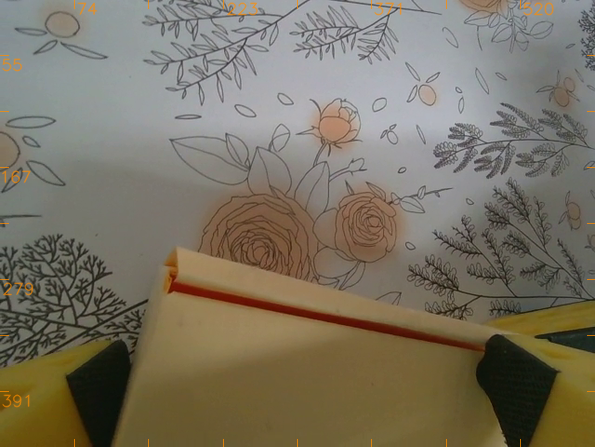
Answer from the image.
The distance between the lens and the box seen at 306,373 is 7.3 cm.
